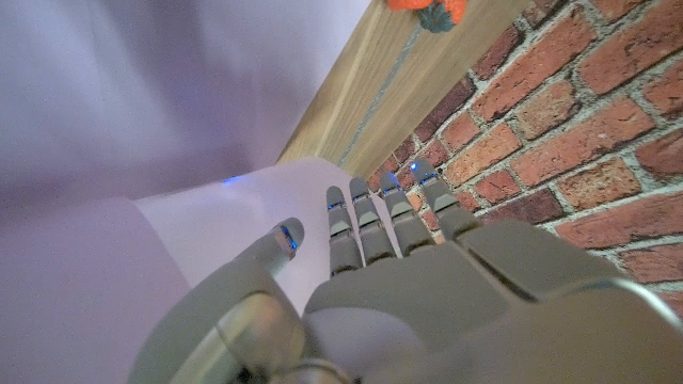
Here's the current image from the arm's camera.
pixel (256, 158) z-depth: 12 inches.
pixel (270, 117) z-depth: 10 inches.
camera range to pixel (231, 138): 9 inches.
pixel (498, 170) z distance from camera: 20 inches.
depth reading for pixel (312, 37): 8 inches.
depth excess of pixel (483, 161) over pixel (444, 77): 3 inches.
